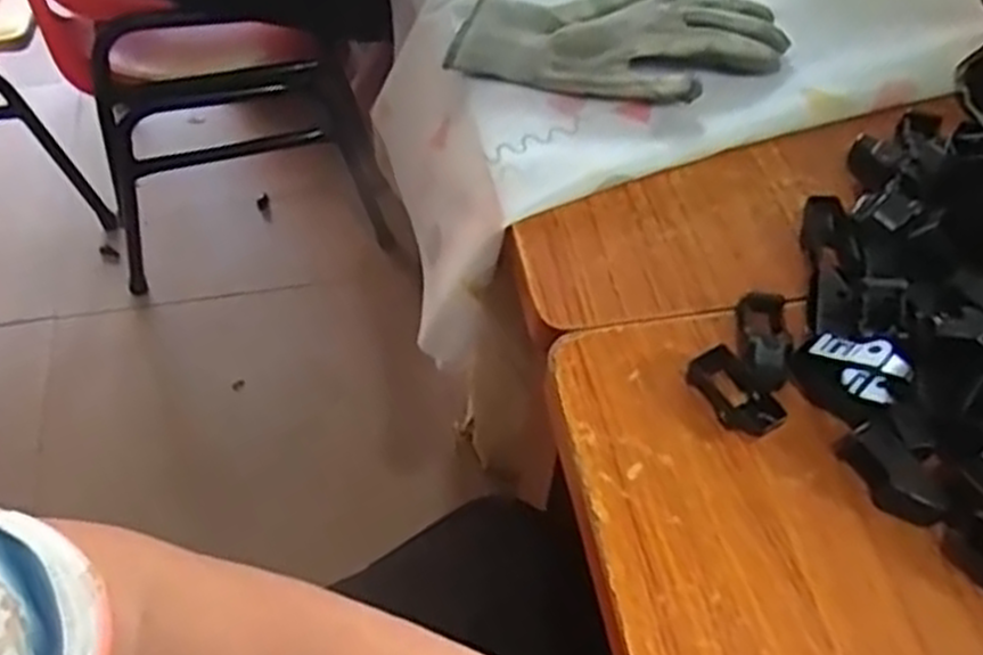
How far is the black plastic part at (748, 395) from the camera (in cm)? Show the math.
Edges: (698, 355), (768, 432)
True size ~ 5.1 cm
Apparent size = sqrt((768 - 698)**2 + (432 - 355)**2) = 104 px
Focal length ~ 910 px
Distance = focal length * true size / apparent size = 910 * 5.1 / 104 = 44.6 cm
